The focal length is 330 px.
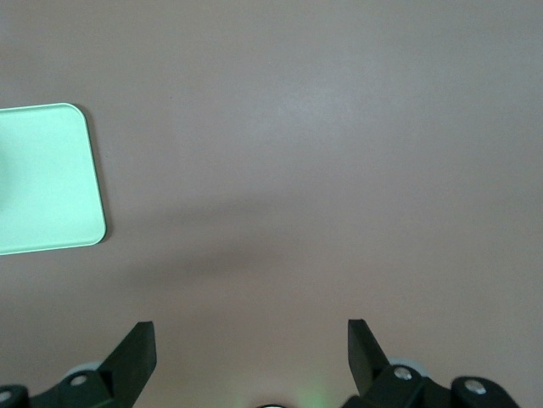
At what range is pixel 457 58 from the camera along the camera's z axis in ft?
1.938

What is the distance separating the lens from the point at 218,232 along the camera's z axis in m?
0.641

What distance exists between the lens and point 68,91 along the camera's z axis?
58.7cm

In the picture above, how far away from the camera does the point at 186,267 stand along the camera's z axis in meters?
0.652

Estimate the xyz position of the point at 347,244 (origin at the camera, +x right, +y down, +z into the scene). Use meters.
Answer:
(0.146, 0.077, 0.650)

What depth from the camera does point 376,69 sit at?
591 mm

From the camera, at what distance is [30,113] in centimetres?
59.0

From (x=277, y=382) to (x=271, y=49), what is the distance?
668 mm

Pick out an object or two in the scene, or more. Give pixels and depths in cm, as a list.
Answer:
- tray (47,178): 61.3 cm

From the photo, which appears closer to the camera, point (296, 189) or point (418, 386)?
point (418, 386)

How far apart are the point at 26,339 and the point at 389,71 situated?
893 mm

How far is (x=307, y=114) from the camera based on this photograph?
60.3cm

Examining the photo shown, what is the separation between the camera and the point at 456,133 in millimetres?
615

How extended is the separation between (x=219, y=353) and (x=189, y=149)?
424mm

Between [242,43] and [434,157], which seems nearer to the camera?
[242,43]

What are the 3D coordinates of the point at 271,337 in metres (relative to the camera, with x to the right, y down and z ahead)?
(-0.004, 0.274, 0.683)

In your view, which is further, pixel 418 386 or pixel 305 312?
pixel 305 312

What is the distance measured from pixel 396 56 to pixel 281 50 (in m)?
0.209
